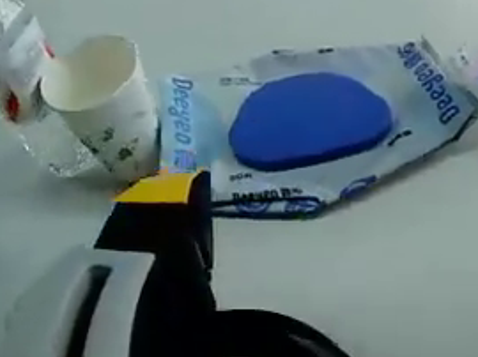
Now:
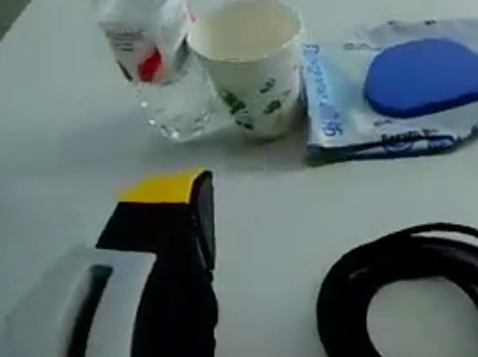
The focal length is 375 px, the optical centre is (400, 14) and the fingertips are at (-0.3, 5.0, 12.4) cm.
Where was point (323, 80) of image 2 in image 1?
[187, 122]
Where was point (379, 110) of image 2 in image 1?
[243, 160]
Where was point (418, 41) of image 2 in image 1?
[305, 75]
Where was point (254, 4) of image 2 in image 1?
[101, 41]
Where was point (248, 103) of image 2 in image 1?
[99, 149]
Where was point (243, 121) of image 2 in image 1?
[105, 164]
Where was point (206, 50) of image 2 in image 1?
[51, 94]
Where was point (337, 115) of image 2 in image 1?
[194, 165]
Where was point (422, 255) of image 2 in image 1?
[257, 337]
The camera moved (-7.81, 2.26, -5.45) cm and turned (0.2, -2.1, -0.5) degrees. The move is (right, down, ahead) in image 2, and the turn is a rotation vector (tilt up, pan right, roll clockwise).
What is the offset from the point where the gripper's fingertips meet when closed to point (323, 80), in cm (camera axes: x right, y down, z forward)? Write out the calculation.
Same point in image 1: (187, 122)
Lens distortion: too large to triangulate
Depth ≈ 28.0 cm
Right of the camera ≈ -5.9 cm
Down from the camera ≈ 5.1 cm
Offset = (right, down, depth) − fingertips = (-5.9, 5.1, 28.0) − (-0.3, 5.0, 12.4) = (-5.6, 0.1, 15.6) cm
Between the fingers? no
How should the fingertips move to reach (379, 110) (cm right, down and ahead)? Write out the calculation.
Same point in image 1: (243, 160)
Lens distortion: too large to triangulate
Depth ≈ 26.8 cm
Right of the camera = (x − centre x) × depth / focal length = (379 − 400) × 26.8 / 375 = -1.5 cm
Down from the camera = (y − centre y) × depth / focal length = (110 − 14) × 26.8 / 375 = 6.9 cm
Offset = (right, down, depth) − fingertips = (-1.5, 6.9, 26.8) − (-0.3, 5.0, 12.4) = (-1.2, 1.9, 14.4) cm
Between the fingers? no
